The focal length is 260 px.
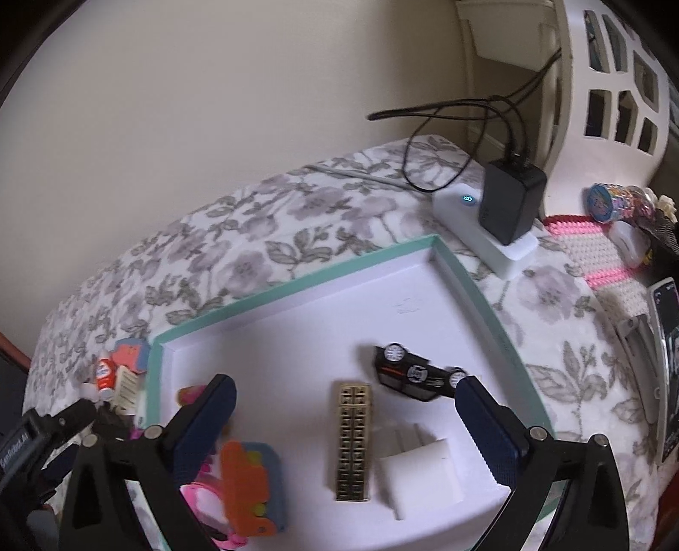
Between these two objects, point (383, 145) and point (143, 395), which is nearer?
point (143, 395)

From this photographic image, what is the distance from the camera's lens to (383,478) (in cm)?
11.7

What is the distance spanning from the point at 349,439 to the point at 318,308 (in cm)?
11.7

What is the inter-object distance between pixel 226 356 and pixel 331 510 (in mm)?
158

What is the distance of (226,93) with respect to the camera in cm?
32.3

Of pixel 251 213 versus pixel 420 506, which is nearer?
pixel 420 506

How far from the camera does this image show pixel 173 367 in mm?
223

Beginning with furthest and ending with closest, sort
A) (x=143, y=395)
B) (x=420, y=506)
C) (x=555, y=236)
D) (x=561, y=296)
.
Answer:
(x=555, y=236) > (x=143, y=395) > (x=561, y=296) > (x=420, y=506)

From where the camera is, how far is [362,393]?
15.8 cm

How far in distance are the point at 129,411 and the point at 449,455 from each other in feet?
1.026

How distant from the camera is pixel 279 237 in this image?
1.003ft

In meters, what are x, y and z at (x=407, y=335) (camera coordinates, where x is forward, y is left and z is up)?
(0.194, -0.052, -0.045)

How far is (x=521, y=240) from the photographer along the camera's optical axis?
0.194 meters

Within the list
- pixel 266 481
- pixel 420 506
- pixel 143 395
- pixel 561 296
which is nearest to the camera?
pixel 420 506

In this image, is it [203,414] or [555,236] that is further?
[555,236]

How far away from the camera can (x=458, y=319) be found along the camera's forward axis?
7.53 inches

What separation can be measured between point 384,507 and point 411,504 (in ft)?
0.107

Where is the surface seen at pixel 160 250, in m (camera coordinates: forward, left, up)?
(0.383, 0.311, 0.051)

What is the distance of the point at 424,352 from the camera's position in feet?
0.597

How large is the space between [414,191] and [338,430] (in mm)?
275

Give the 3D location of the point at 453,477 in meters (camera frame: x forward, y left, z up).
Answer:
(0.103, -0.064, -0.110)

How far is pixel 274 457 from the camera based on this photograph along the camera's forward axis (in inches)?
5.64

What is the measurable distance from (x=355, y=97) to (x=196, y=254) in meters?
0.357
